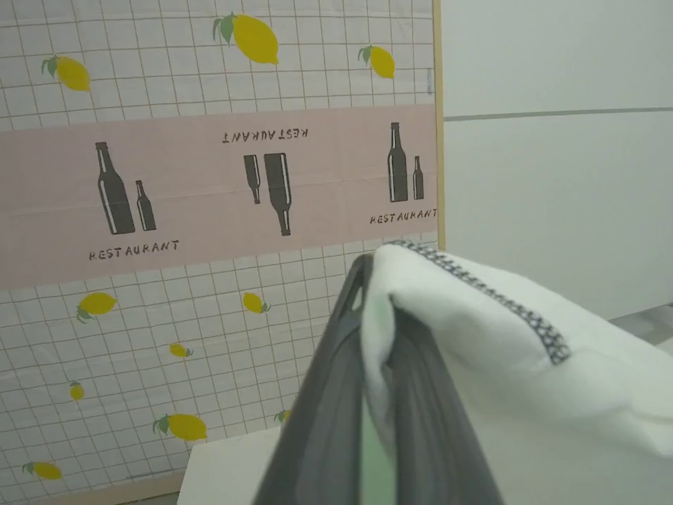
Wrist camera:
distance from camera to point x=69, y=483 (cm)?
87.6 cm
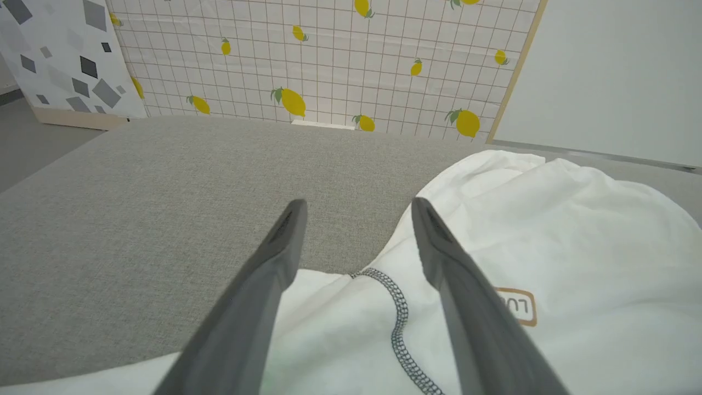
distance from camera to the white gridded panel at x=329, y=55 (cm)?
81.5 cm
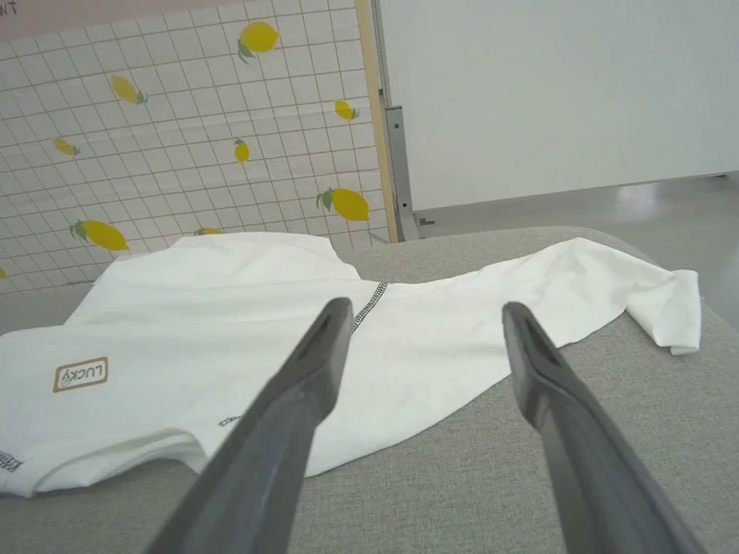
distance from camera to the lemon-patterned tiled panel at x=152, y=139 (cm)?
83.7 cm
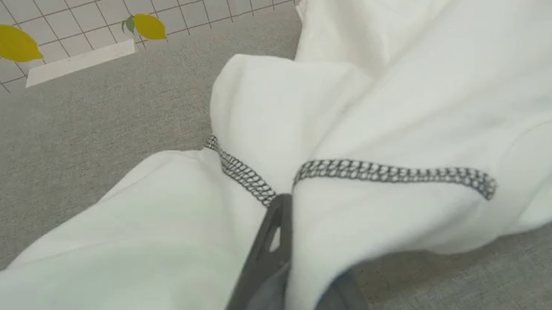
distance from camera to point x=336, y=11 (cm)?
23.8 cm
